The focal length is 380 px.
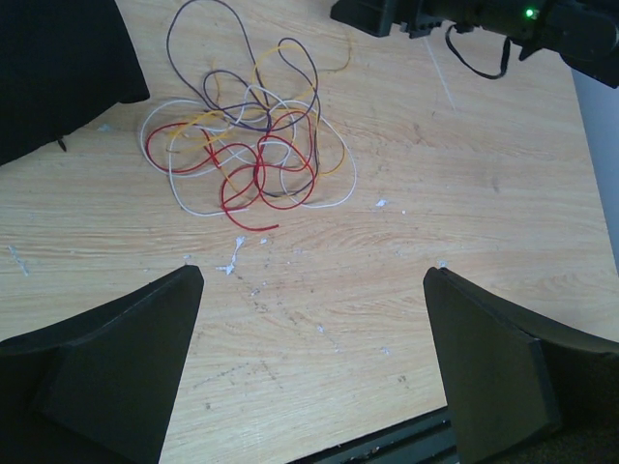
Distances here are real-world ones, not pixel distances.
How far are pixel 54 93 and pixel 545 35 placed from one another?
0.393 meters

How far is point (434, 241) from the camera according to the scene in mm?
487

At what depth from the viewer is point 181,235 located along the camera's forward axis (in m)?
0.340

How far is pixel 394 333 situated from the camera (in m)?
0.431

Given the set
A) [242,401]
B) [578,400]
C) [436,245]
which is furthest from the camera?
[436,245]

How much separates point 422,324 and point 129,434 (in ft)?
1.339

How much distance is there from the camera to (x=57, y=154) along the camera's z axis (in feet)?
1.002

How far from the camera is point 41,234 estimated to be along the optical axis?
0.955 feet

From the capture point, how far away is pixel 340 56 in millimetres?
466

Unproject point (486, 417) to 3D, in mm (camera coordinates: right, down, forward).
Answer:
(45, 47, 94)

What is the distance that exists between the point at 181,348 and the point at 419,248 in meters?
0.389

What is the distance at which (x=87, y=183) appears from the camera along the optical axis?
312 millimetres

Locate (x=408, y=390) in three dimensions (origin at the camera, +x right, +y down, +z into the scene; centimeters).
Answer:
(11.4, 17.9, 42.7)

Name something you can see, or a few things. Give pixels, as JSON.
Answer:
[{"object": "wires", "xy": [247, 159]}]

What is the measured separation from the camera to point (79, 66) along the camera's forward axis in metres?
0.298

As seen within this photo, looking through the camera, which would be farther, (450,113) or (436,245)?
(450,113)

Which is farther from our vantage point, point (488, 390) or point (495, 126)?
point (495, 126)

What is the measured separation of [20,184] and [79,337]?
0.929 feet
